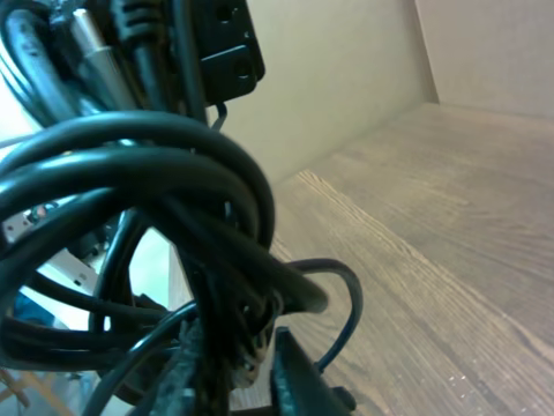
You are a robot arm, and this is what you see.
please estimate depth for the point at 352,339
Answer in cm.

48.0

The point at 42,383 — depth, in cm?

171.6

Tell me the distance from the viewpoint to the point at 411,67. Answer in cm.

102.4

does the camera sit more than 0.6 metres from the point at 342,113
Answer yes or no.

Yes

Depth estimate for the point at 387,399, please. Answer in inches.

15.6

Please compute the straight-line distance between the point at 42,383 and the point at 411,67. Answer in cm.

204.2

